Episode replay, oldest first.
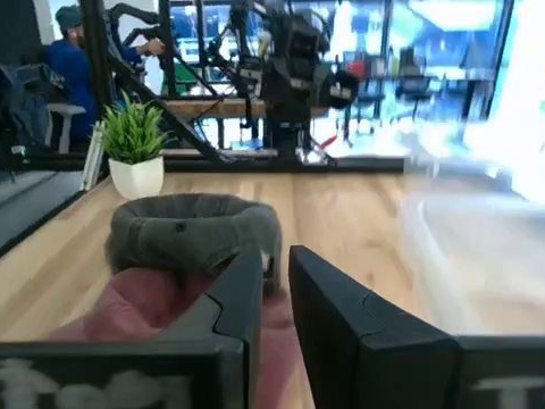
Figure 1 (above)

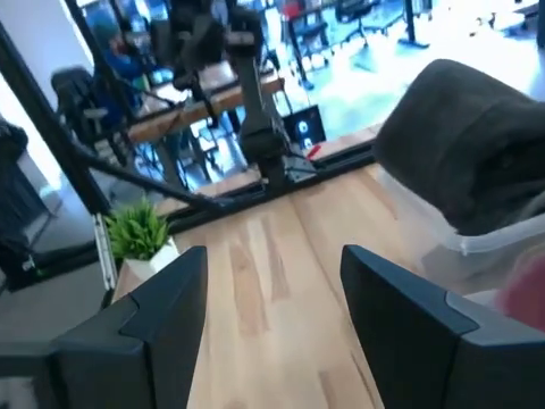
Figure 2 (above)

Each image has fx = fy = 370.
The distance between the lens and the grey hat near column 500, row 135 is 384 mm.
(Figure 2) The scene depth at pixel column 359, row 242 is 595 mm.
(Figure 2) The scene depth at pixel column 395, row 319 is 79 mm.
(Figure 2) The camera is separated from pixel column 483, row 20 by 4349 mm.
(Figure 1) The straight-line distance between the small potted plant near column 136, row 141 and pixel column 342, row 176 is 397 mm.
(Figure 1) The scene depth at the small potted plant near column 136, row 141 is 567 mm.
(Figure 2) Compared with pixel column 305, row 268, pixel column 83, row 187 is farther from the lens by 91 mm.
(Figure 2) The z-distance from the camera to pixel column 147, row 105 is 1907 mm.
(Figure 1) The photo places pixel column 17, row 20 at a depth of 2639 mm.
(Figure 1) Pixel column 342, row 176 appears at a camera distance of 747 mm.
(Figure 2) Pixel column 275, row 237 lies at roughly 673 mm from the camera.
